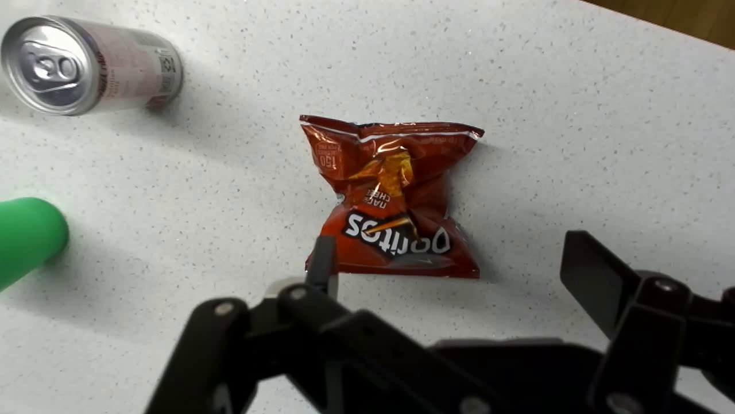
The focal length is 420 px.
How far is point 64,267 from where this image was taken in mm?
395

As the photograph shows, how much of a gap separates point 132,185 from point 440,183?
0.874 ft

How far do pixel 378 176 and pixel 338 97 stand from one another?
94 mm

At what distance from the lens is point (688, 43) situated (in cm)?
30.7

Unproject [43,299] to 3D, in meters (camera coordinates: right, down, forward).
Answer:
(-0.318, 0.095, 0.407)

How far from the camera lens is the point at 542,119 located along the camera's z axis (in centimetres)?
32.9

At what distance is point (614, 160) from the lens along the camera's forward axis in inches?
13.16

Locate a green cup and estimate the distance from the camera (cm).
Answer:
(28, 236), 34.1 cm

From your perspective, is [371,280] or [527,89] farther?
[371,280]

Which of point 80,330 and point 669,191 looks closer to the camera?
point 669,191

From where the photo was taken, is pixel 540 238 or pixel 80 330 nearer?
pixel 540 238

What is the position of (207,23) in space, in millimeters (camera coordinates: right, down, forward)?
(-127, -138, 325)

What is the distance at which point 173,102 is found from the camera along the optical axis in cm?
34.4

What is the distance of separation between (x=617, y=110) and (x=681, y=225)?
0.372ft

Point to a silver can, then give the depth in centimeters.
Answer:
(114,64), 25.4 centimeters

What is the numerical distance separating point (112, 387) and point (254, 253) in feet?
0.735

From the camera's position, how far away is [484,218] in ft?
1.165

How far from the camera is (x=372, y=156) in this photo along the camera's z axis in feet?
0.952

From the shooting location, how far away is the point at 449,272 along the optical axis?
0.327 m
